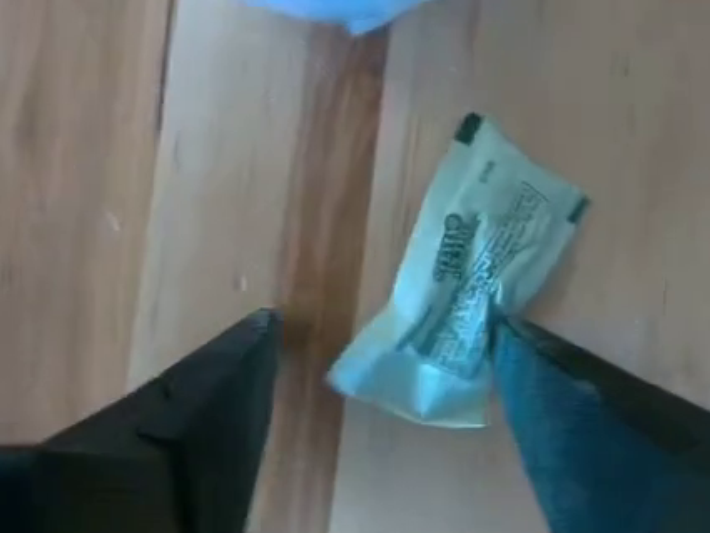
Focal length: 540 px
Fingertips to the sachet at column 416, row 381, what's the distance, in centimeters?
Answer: 0.9 cm
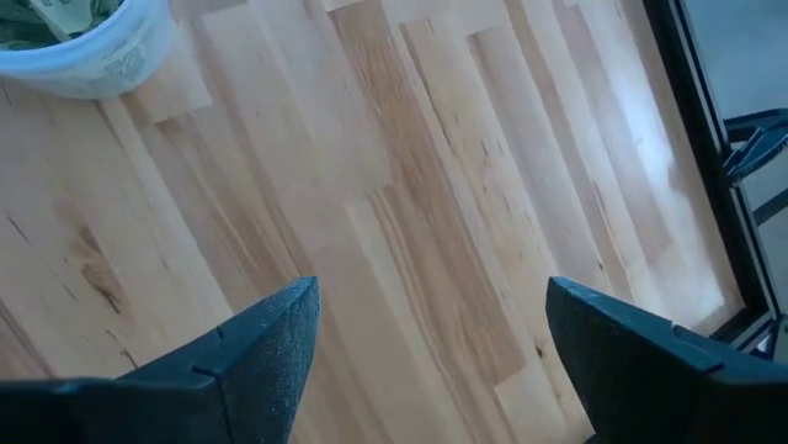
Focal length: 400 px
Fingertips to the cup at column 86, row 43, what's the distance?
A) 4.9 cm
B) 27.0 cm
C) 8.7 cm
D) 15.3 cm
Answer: D)
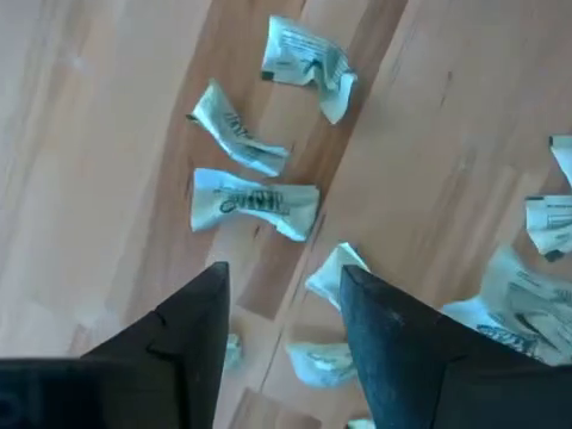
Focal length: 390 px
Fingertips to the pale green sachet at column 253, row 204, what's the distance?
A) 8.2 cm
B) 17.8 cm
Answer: A)
